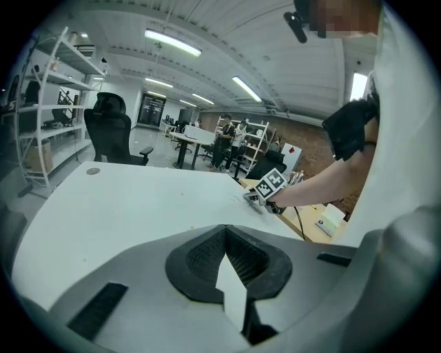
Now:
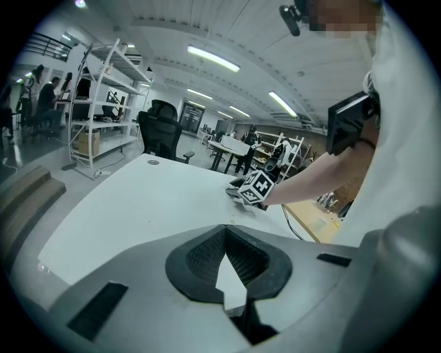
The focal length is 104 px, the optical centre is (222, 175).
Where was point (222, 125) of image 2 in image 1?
[185, 114]
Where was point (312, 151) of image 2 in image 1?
[277, 134]
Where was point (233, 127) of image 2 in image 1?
[198, 115]
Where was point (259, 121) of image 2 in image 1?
[224, 108]
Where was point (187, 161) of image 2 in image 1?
[145, 159]
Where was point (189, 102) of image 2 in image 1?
[149, 92]
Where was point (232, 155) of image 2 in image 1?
[198, 145]
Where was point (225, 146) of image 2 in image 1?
[189, 136]
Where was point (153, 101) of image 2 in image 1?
[98, 94]
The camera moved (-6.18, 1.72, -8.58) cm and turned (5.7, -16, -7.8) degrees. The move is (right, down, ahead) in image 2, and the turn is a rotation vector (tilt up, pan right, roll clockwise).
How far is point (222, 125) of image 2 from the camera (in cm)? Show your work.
In image 1: (185, 114)
Lens distortion: too large to triangulate
Depth ≈ 463.0 cm
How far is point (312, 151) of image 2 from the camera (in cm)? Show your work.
In image 1: (277, 134)
Lens distortion: too large to triangulate
Depth ≈ 294.2 cm
